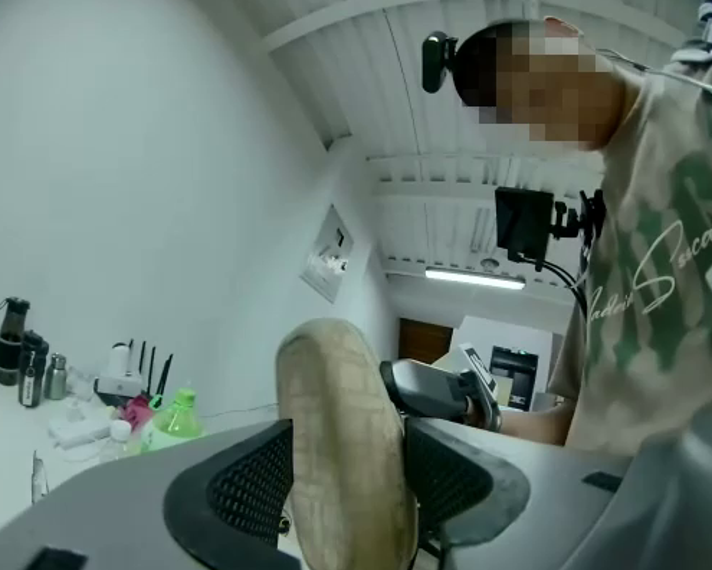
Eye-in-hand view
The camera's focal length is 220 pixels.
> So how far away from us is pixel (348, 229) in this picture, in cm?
179 cm
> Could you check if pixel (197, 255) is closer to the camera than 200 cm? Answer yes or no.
yes
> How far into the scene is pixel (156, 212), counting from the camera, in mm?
676 mm
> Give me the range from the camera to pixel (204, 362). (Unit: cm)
87 cm
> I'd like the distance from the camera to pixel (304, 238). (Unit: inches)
54 in
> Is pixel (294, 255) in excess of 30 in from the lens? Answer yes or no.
yes
